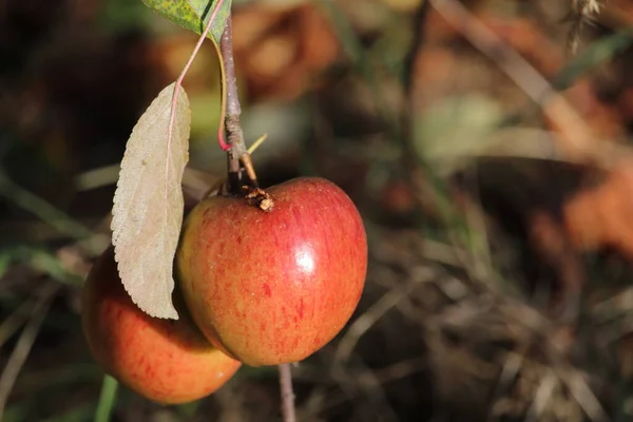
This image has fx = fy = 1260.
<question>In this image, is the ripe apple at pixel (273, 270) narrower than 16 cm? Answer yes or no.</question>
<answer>yes</answer>
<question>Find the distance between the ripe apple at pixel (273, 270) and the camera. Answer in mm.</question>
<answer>432 mm</answer>
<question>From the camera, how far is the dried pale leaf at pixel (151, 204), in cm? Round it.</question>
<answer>44 cm</answer>
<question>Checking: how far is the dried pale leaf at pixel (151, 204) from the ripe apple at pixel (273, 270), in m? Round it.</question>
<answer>0.05 m</answer>
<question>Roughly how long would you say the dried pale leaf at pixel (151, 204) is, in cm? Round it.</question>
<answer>8 cm</answer>
